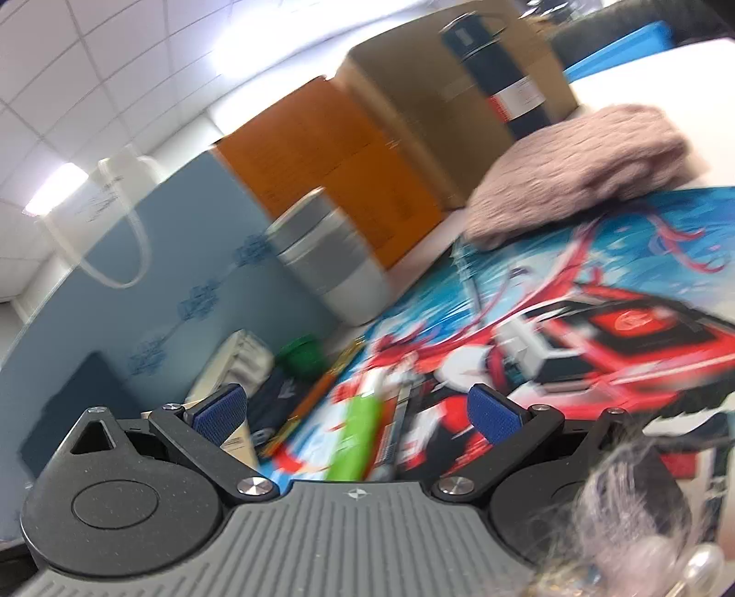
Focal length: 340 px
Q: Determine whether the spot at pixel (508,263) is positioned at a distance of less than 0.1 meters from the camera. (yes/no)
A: no
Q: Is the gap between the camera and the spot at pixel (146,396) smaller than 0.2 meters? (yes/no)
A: no
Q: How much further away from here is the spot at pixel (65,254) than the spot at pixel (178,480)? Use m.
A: 0.231
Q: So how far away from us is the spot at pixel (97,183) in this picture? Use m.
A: 0.310
